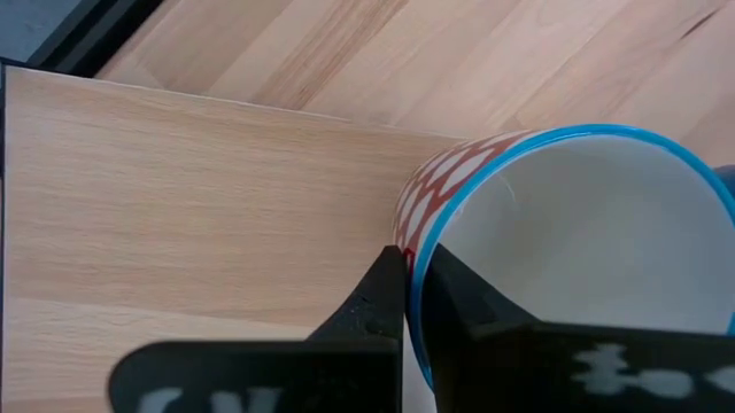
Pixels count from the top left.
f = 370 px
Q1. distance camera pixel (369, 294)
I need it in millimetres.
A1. 74

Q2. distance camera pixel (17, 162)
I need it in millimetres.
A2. 173

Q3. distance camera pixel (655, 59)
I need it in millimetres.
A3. 232

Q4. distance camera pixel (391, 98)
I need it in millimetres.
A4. 223

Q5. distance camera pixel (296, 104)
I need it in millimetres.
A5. 219

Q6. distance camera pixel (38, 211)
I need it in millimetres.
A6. 177

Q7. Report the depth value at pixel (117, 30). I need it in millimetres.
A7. 206

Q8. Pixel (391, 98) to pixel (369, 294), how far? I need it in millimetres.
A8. 171

